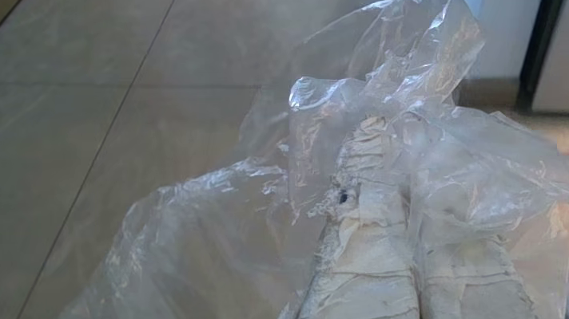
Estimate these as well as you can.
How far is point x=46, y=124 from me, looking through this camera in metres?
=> approximately 1.106 m
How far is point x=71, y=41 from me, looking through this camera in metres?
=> approximately 1.292 m
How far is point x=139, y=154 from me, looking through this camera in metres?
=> approximately 1.022 m
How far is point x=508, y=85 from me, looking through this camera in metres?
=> approximately 0.949 m
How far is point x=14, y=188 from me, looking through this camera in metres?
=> approximately 0.999 m
